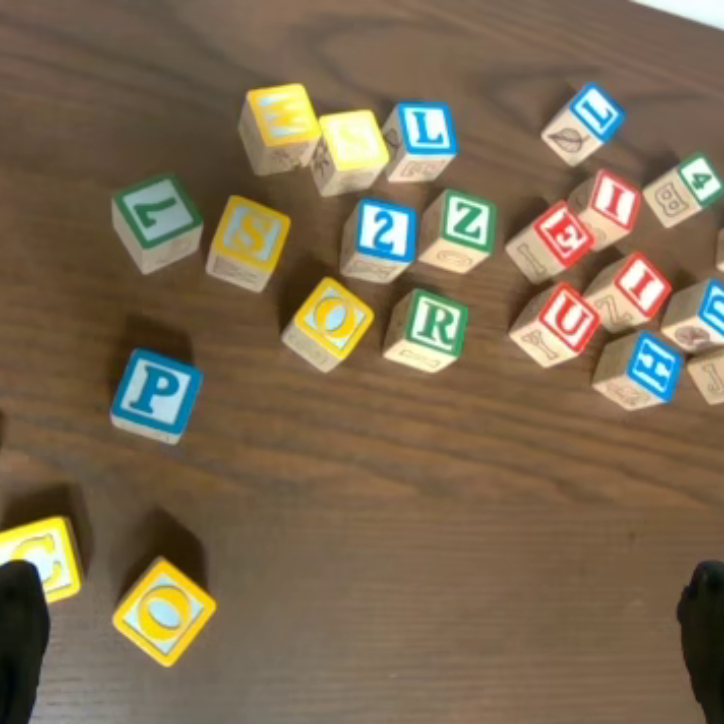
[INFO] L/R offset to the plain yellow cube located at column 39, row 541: 12 centimeters to the left
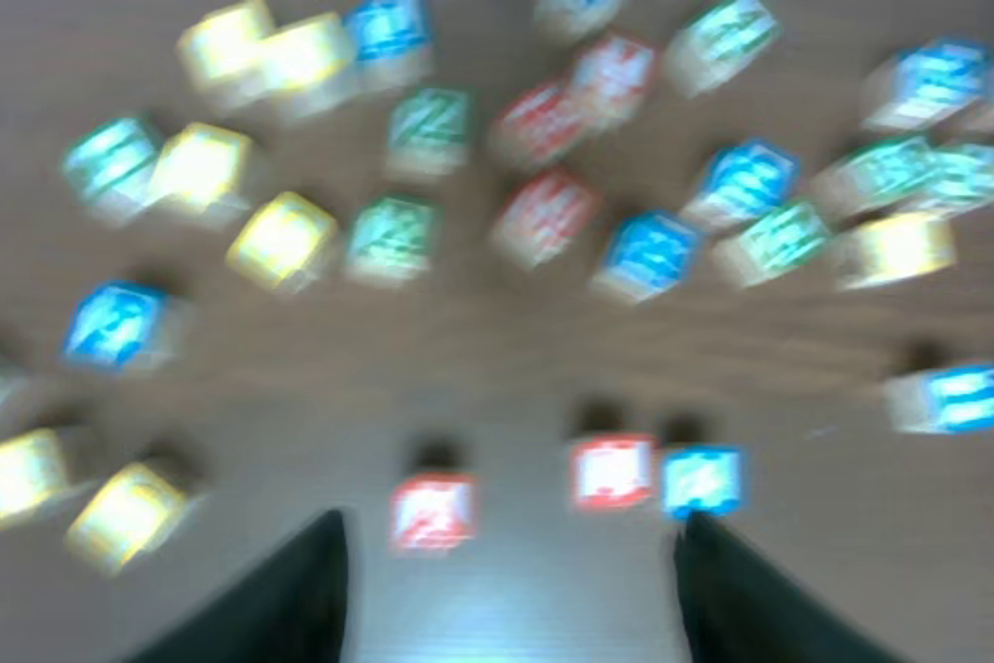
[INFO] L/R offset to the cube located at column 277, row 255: 11 centimeters to the left
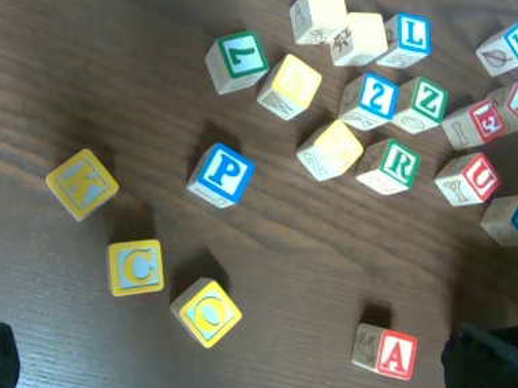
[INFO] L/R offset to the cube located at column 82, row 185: 8 centimeters to the left
